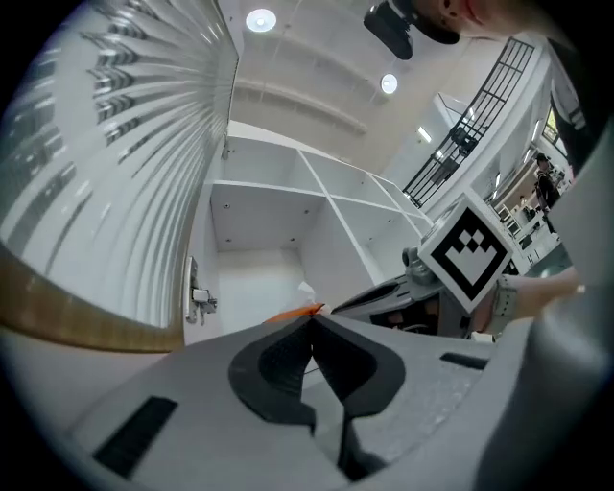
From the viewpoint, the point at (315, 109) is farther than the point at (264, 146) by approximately 227.5 cm.
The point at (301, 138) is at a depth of 337.8 cm.
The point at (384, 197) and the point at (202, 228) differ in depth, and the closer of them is the point at (202, 228).
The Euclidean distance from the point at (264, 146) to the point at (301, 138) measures 380.9 cm.
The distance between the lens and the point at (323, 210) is 37.8 cm.
